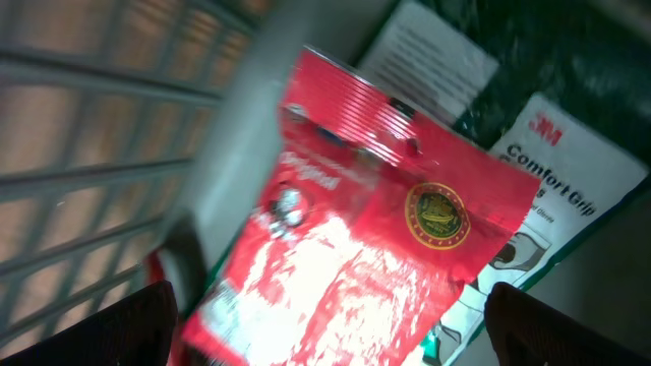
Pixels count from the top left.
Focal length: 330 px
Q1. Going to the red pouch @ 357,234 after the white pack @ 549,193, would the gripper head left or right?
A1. left

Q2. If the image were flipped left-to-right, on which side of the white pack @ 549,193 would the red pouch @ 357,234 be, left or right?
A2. right

